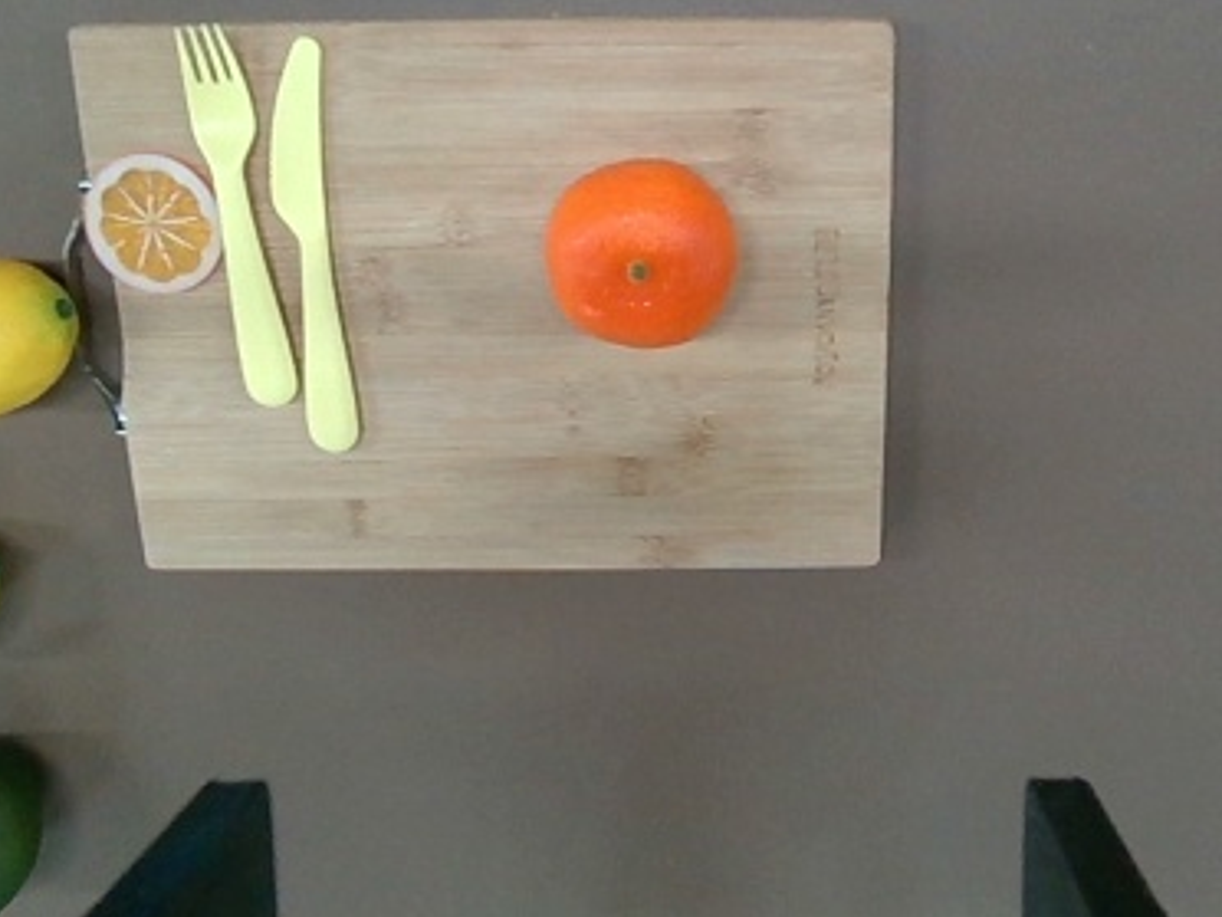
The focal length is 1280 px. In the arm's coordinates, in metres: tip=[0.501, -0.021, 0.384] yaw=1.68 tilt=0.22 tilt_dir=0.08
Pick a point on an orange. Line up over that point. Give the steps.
Orange: at (638, 231)
Where the gripper would land: (710, 222)
Offset right in the picture ≈ -0.026 m
Offset up in the picture ≈ -0.001 m
Picture right, in the arm's axes = (cos(yaw), sin(yaw)) = (cos(1.68), sin(1.68)) = (-0.109, 0.994)
Picture up, in the arm's axes = (-sin(yaw), cos(yaw)) = (-0.994, -0.109)
Move = offset right × picture right + offset up × picture up = -0.026 × (-0.109, 0.994) + (-0.001) × (-0.994, -0.109) = (0.004, -0.026) m
Goal = tip + move = (0.501, -0.021) + (0.004, -0.026) = (0.505, -0.047) m
Distance to move = √(0.004² + (-0.026)²) = 0.026 m
Lined up before moving (within 0.02 m)? 0.026 ≥ 0.02, so no
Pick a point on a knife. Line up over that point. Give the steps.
Knife: at (297, 123)
Where the gripper would land: (710, 222)
Offset right in the picture ≈ -0.166 m
Offset up in the picture ≈ 0.034 m
Picture right, in the arm's axes = (cos(yaw), sin(yaw)) = (cos(1.68), sin(1.68)) = (-0.109, 0.994)
Picture up, in the arm's axes = (-sin(yaw), cos(yaw)) = (-0.994, -0.109)
Move = offset right × picture right + offset up × picture up = -0.166 × (-0.109, 0.994) + 0.034 × (-0.994, -0.109) = (-0.016, -0.169) m
Goal = tip + move = (0.501, -0.021) + (-0.016, -0.169) = (0.485, -0.190) m
Distance to move = √((-0.016)² + (-0.169)²) = 0.170 m
Lined up before moving (within 0.02 m)? 0.170 ≥ 0.02, so no
